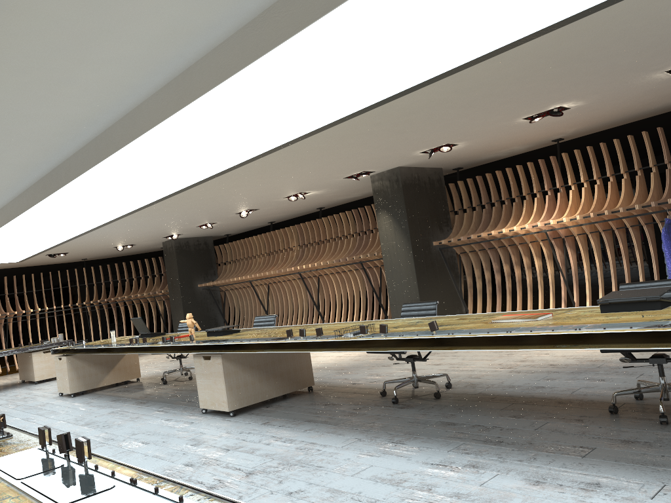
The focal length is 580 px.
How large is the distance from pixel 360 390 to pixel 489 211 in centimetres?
454

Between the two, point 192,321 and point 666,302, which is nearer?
point 666,302

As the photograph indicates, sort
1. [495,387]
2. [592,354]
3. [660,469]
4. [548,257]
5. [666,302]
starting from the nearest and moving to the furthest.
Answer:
[660,469] → [666,302] → [495,387] → [592,354] → [548,257]

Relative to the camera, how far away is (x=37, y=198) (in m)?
6.53

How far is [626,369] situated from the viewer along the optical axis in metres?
5.28

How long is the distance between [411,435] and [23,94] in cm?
363

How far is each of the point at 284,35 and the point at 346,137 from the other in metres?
3.50

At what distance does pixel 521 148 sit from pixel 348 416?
566 centimetres

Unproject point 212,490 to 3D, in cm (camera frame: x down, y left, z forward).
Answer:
(157, 77, 366)

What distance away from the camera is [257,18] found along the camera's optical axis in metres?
3.34

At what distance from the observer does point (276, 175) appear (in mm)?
8240

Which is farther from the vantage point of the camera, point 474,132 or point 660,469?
point 474,132

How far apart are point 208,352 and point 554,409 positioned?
3.22m

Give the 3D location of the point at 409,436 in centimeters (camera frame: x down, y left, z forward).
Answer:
(141, -54, 421)

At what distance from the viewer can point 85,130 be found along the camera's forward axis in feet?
16.2

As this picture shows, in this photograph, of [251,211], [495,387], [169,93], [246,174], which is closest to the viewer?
[169,93]

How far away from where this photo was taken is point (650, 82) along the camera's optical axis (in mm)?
6201

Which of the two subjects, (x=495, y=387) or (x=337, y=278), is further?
(x=337, y=278)

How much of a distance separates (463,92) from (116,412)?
5.38m

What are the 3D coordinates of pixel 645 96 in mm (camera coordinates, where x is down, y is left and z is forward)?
(-1697, -3632, 6801)

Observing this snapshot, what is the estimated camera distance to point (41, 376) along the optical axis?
456 inches

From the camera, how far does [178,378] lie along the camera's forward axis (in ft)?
30.4

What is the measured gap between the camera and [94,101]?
431 centimetres
